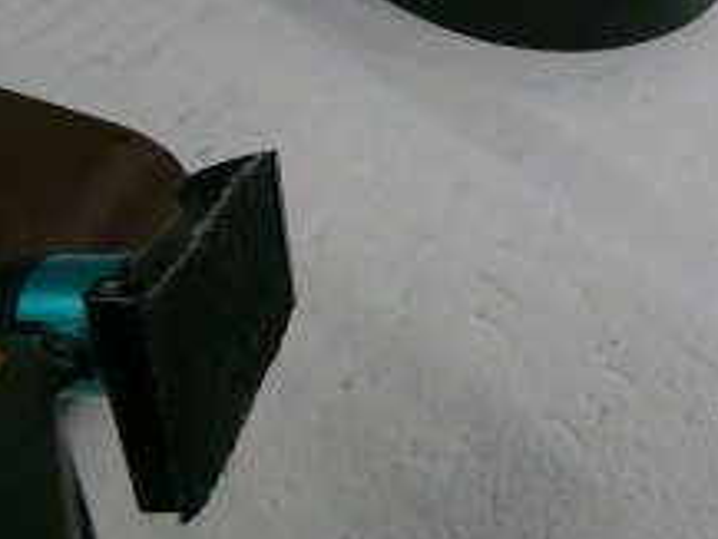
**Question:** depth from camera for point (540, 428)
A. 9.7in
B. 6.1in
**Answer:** B. 6.1in

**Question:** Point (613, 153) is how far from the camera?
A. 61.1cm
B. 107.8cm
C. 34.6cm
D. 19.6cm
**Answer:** D. 19.6cm

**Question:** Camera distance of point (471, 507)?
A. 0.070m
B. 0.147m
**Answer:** B. 0.147m

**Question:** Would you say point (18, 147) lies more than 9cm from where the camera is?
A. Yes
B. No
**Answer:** A. Yes

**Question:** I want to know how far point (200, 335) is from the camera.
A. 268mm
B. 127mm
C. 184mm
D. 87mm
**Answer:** D. 87mm

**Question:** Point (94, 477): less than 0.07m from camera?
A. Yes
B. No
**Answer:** B. No

